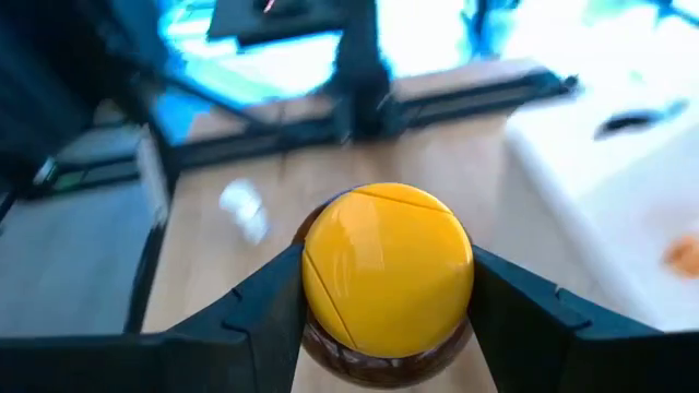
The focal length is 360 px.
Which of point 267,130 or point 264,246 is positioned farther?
point 267,130

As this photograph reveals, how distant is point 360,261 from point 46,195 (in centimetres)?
79.1

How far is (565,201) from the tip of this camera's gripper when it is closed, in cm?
19.0

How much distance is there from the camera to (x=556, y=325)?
6.2 cm

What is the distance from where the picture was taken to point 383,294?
8.8 centimetres

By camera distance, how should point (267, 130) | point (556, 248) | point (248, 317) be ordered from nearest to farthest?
point (248, 317) < point (556, 248) < point (267, 130)

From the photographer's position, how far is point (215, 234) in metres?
0.545

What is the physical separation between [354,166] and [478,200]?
0.210 metres

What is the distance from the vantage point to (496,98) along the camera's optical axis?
678 mm

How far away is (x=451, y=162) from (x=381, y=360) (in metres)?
0.529

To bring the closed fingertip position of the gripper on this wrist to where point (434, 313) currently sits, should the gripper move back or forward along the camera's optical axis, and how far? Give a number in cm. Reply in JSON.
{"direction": "back", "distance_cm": 2.2}

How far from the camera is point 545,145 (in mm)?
329

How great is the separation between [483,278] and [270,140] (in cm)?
61.2

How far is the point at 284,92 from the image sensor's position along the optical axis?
0.790m

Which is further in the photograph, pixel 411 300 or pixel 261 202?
pixel 261 202

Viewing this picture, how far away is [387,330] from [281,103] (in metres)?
0.732

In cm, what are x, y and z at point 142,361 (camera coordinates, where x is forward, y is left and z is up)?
(3.5, 2.2, -1.7)

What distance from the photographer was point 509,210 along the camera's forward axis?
13.93 inches

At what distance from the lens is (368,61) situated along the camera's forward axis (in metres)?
0.541

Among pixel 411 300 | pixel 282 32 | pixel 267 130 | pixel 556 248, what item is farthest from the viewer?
pixel 282 32

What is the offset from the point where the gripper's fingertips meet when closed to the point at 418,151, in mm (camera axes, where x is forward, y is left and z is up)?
(507, -97, 100)

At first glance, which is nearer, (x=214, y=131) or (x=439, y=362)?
(x=439, y=362)

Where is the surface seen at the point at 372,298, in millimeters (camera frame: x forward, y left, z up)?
(88, -4, -25)

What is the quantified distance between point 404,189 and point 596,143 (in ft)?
1.095

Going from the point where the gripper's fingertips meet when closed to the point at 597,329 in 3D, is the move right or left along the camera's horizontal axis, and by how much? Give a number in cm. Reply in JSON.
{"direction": "right", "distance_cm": 2.9}

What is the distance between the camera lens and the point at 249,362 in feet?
0.197

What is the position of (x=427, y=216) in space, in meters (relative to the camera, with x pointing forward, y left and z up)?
(0.094, -0.019, -0.005)
